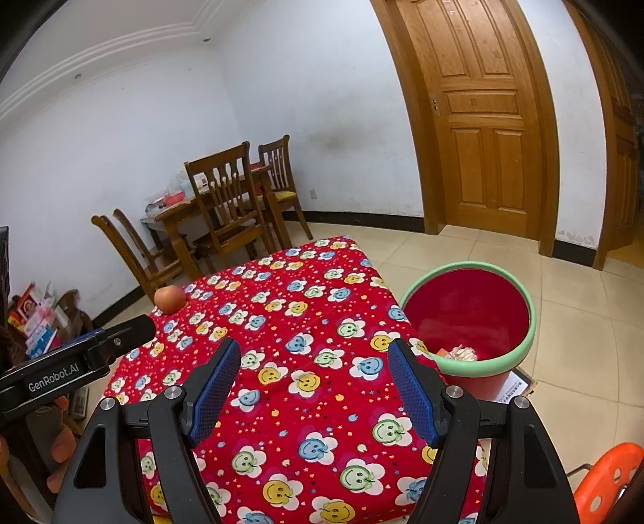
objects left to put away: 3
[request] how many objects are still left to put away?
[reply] 3 objects
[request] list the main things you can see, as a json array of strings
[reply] ["gripper", "table with red flowery cloth", "round brownish object", "red and green bin", "wooden dining table", "wooden chairs", "wooden door", "orange plastic object"]
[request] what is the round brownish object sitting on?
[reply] the red flowery tablecloth
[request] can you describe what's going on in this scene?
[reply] a two-fingered gripper is held over a table covered in a red cloth with smiley flower prints, with a round brownish object near the far edge. a red and green bin stands on the tiled floor beside it. behind are a wooden dining table with chairs, white walls and a wooden door.
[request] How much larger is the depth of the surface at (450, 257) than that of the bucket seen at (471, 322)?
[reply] 0.94 metres
